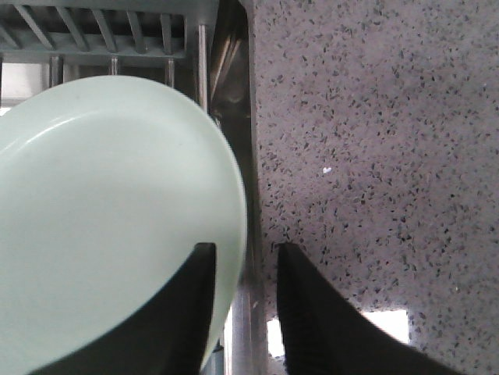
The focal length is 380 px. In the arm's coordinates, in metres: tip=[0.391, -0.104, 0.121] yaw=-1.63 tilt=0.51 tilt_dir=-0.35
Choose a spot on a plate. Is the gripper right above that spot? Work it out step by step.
Plate: pixel (120, 176)
Spot straight below the gripper: (228, 254)
Offset right in the picture ≈ -0.054 m
Offset up in the picture ≈ 0.038 m
Picture right, in the arm's axes = (cos(yaw), sin(yaw)) = (cos(-1.63), sin(-1.63)) = (-0.059, -0.998)
Picture up, in the arm's axes = (-sin(yaw), cos(yaw)) = (0.998, -0.059)
Move = offset right × picture right + offset up × picture up = -0.054 × (-0.059, -0.998) + 0.038 × (0.998, -0.059) = (0.041, 0.052) m
Goal = tip + move = (0.391, -0.104) + (0.041, 0.052) = (0.432, -0.052) m
Distance to move = √(0.041² + 0.052²) = 0.066 m
Lined up (within 0.02 m)? 0.066 ≥ 0.02, so no
